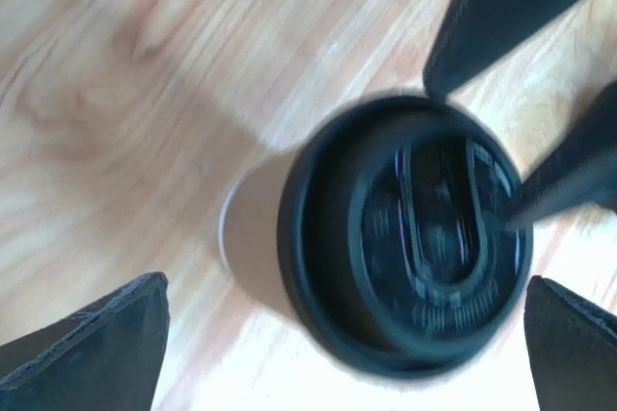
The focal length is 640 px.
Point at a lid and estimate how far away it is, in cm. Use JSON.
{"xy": [404, 235], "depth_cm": 17.3}
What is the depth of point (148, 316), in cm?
13.4
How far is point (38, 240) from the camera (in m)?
0.222
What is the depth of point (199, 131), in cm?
25.3
